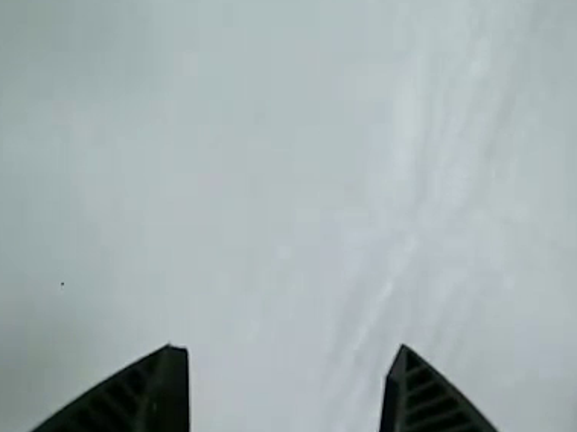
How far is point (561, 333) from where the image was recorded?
238 mm

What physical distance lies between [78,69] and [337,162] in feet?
0.29

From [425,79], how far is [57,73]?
0.389 ft

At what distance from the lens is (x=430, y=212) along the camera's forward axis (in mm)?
232

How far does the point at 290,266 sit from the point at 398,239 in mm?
37

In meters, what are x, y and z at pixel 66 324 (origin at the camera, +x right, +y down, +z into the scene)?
(-0.078, 0.038, 0.235)

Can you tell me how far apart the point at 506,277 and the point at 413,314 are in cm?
3.2

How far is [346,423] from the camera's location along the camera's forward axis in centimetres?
24.0

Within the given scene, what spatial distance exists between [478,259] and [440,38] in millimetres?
71

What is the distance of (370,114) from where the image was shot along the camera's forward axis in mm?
227

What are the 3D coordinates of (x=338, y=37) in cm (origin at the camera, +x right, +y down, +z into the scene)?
(1.5, -5.6, 22.4)

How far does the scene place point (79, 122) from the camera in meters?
0.23

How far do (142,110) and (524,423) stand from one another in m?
0.17

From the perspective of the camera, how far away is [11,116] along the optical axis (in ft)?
0.74

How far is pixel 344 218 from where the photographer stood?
231 mm

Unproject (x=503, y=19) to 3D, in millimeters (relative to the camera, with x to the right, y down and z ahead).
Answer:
(65, -60, 224)

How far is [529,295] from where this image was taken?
0.774 feet

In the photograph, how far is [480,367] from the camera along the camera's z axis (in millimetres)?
239
